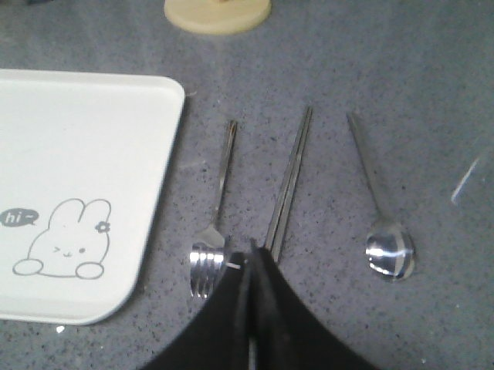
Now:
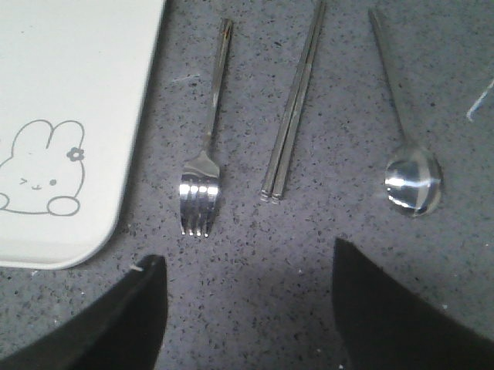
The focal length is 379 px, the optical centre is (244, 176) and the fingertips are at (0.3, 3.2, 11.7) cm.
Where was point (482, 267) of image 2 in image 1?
[455, 325]
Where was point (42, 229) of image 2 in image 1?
[70, 290]
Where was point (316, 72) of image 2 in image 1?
[305, 161]
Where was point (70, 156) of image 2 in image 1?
[98, 229]
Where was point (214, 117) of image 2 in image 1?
[221, 196]
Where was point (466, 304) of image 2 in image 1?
[442, 358]
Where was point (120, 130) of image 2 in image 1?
[141, 207]
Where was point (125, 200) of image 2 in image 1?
[143, 265]
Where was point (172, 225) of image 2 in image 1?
[182, 287]
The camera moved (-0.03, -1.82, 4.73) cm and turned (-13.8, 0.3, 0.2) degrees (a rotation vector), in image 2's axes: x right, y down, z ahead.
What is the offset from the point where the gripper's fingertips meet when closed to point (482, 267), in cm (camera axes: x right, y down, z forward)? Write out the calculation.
Match in image 1: (455, 325)
Lens distortion: small
With the camera's turn undone = (455, 325) rotated by (13.8, -0.3, -0.2) degrees = (440, 226)
Shift in x = 440 - 482 = -42 px
Pixels from centre = 440 - 244 = 196 px
Depth = (focal length × move right - pixels from centre × move ahead) / shift = (379 × (-0.03) - 196 × 4.73) / (-42) = (-11.37 - 927.08) / (-42) = -938.45 / (-42) = 22.3 cm
Right of the camera = (x - centre x) × depth / focal length = (482 - 244) × 22.3 / 379 = 14.0 cm
Down from the camera = (y - centre y) × depth / focal length = (267 - 176) × 22.3 / 379 = 5.4 cm
From the fingertips = (right, down, depth) - fingertips = (14.0, 5.4, 22.3) - (0.3, 3.2, 11.7) = (13.7, 2.2, 10.6) cm
Between the fingers? no
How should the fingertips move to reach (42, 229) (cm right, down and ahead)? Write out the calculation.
Match in image 1: (70, 290)
Lens distortion: small
With the camera's turn undone = (70, 290) rotated by (13.8, -0.3, -0.2) degrees = (75, 196)
Shift in x = 75 - 42 = 33 px
Pixels from centre = 75 - 244 = -169 px
Depth = (focal length × move right - pixels from centre × move ahead) / shift = (379 × (-0.03) - (-169) × 4.73) / 33 = (-11.37 - (-799.37)) / 33 = 788 / 33 = 23.9 cm
Right of the camera = (x - centre x) × depth / focal length = (42 - 244) × 23.9 / 379 = -12.7 cm
Down from the camera = (y - centre y) × depth / focal length = (229 - 176) × 23.9 / 379 = 3.3 cm
From the fingertips = (right, down, depth) - fingertips = (-12.7, 3.3, 23.9) - (0.3, 3.2, 11.7) = (-13.0, 0.1, 12.2) cm
Between the fingers? no
